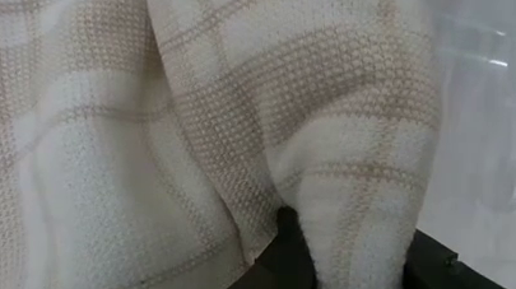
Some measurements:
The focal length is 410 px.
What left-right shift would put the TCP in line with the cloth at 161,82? left 51 mm
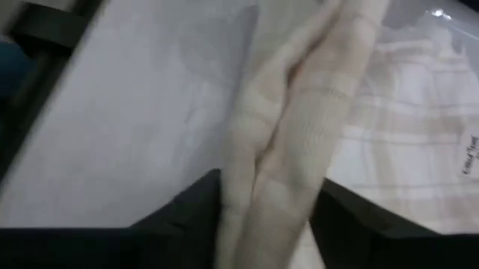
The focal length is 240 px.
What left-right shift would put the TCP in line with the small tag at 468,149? right 207 mm
